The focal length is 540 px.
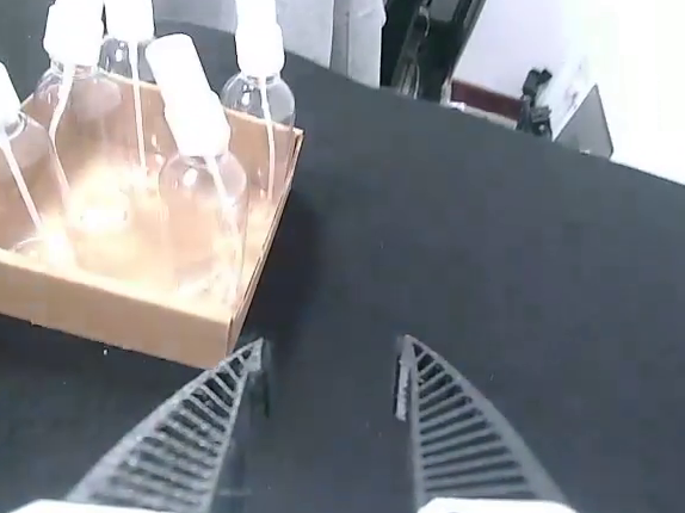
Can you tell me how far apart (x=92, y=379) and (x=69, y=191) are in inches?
4.88

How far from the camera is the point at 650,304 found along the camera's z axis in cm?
35.1

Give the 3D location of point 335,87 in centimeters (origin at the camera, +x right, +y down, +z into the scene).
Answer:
(-0.5, -13.5, 43.3)

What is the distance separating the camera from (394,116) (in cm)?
42.2

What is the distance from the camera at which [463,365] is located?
0.981 ft

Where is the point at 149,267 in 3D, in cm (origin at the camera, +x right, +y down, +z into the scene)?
(-10.8, 0.6, 30.1)

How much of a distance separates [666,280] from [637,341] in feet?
0.202

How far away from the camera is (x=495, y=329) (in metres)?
0.317

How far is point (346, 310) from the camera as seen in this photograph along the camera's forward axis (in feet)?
1.005

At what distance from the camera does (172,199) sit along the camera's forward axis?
24.5 centimetres

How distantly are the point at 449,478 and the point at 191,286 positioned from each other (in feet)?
0.776

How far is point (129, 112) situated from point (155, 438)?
0.253 meters

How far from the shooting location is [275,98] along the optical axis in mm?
283

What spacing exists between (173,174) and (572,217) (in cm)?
28.0

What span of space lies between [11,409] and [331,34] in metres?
0.467

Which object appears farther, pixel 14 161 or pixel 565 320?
pixel 565 320

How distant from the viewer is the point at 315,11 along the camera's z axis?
54.9 cm

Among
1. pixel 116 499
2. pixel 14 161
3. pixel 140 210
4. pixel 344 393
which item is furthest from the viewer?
pixel 140 210

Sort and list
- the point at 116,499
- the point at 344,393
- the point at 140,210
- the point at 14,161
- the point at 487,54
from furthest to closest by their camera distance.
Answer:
the point at 487,54
the point at 140,210
the point at 344,393
the point at 14,161
the point at 116,499

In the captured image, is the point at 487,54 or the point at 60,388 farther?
the point at 487,54

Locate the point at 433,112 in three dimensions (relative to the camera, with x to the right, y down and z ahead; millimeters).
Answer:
(73, -114, 435)

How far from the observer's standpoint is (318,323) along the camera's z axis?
298mm

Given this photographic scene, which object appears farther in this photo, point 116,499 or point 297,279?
point 297,279
